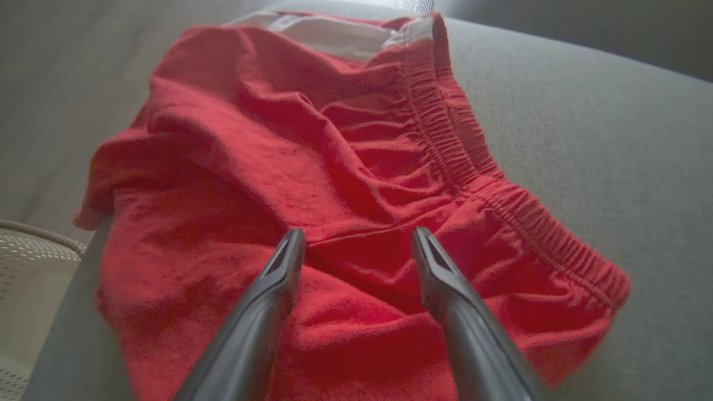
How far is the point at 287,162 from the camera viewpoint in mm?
130

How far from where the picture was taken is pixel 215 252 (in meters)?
0.107

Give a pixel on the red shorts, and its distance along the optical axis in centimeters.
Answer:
[312,140], 13.9 centimeters

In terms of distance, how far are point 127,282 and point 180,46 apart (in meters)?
0.126

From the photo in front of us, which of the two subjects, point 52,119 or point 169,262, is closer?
point 169,262

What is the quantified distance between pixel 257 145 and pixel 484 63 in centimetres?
14.9

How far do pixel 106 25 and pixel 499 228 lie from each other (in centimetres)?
105.9

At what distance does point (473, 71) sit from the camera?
0.557 feet

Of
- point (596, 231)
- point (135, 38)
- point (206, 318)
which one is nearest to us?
point (206, 318)

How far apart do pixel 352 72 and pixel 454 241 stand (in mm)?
104

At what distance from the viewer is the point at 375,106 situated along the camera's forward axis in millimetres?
145

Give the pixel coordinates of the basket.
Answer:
[27,262]

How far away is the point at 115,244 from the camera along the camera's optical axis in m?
0.107

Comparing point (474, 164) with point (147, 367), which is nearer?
point (147, 367)

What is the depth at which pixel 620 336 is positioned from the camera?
0.354 feet

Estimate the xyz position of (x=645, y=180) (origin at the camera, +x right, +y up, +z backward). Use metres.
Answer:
(0.155, 0.007, -0.136)

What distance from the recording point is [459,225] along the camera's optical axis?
4.29 inches

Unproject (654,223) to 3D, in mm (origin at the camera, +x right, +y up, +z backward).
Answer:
(149, -15, -127)

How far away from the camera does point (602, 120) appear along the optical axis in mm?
152
